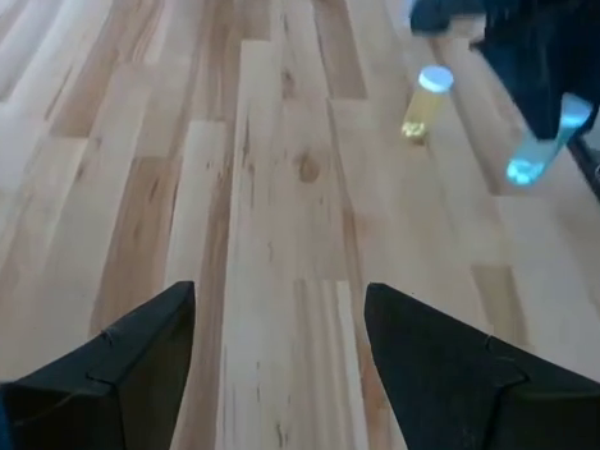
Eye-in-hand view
Facing the camera, which way do I nudge the yellow bottle @ (434,86) so it gets nearer the pale bluish bottle @ (536,152), my right or left?
1: right 2: left
Answer: 2: left
Suppose the yellow bottle @ (434,86) gets towed away from the pale bluish bottle @ (536,152). Which side of the yellow bottle @ (434,86) is at the back, left or right?
1: left 2: right
Answer: 2: right
